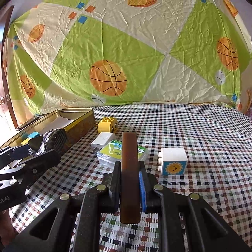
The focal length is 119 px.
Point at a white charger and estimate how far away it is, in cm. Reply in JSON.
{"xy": [103, 140], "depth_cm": 23.9}
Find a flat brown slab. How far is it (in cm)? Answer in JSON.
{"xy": [129, 174], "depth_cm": 9.8}
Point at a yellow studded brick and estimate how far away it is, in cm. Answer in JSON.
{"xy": [107, 124], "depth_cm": 27.1}
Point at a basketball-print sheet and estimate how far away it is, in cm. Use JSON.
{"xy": [127, 58], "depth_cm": 39.1}
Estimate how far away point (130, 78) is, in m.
0.431
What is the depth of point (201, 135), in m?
0.253
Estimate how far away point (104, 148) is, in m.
0.208
